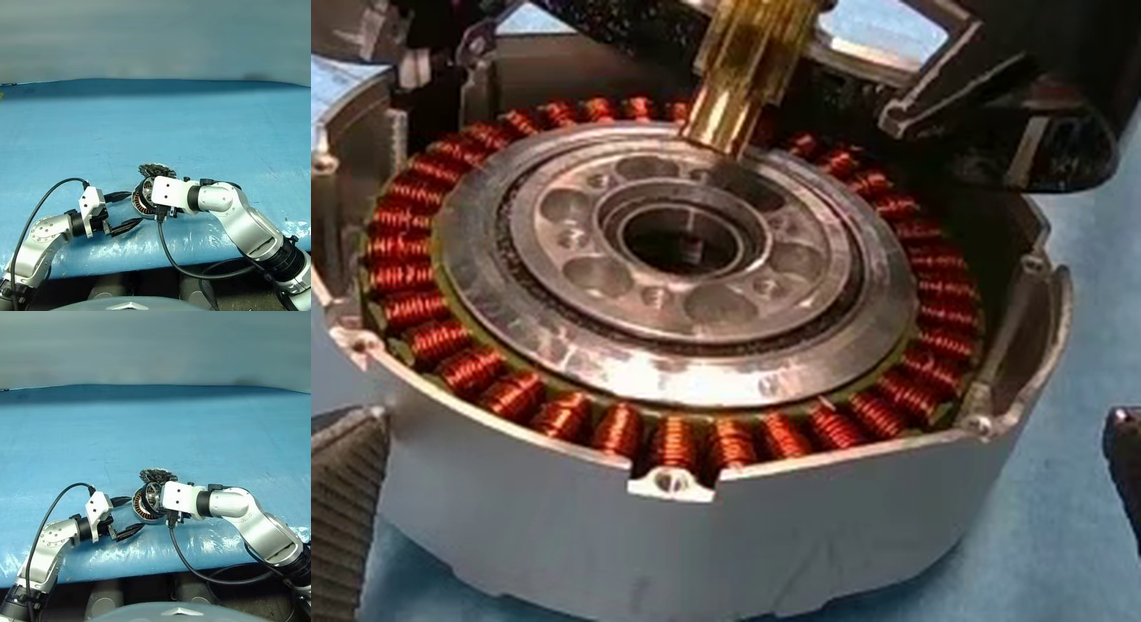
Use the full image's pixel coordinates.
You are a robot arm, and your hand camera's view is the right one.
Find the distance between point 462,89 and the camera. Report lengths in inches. 5.7 in
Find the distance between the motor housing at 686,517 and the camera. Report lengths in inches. 3.7 in
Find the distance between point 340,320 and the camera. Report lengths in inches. 4.0 in
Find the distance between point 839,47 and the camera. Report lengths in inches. 6.1 in
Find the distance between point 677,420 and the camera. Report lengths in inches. 4.0 in
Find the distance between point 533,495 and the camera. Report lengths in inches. 3.7 in
